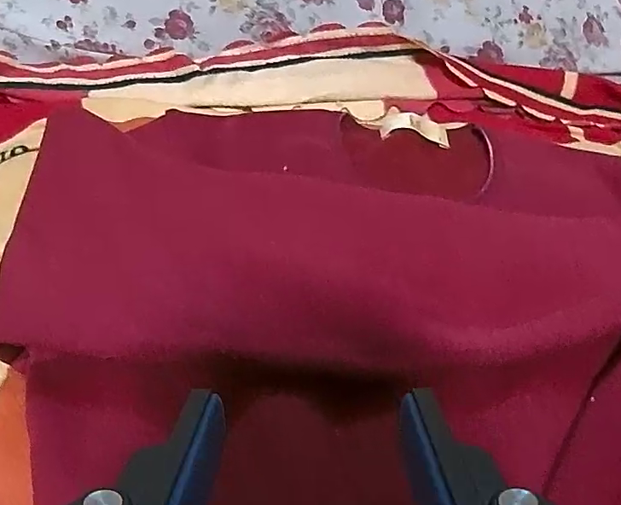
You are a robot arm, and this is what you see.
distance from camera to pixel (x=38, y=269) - 184 millimetres
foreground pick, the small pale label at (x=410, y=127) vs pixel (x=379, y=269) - pixel (x=379, y=269)
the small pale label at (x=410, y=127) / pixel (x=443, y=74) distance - 102 millimetres
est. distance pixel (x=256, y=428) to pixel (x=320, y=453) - 23 millimetres
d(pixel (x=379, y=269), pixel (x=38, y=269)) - 135 millimetres
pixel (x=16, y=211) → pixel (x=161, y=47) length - 196 millimetres
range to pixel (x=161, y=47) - 387 millimetres
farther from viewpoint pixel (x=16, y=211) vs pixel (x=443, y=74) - pixel (x=443, y=74)
